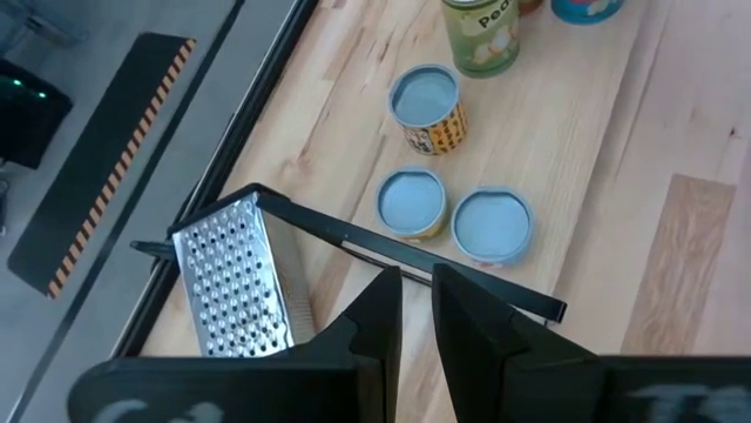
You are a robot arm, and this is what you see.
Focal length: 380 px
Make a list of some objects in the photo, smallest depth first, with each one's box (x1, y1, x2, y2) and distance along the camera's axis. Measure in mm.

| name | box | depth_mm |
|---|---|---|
| small tin can | [451, 187, 534, 266] | 316 |
| green tin can | [442, 0, 520, 78] | 330 |
| small tin can | [388, 65, 467, 155] | 342 |
| small tin can | [376, 167, 448, 242] | 343 |
| wooden board | [225, 0, 648, 422] | 488 |

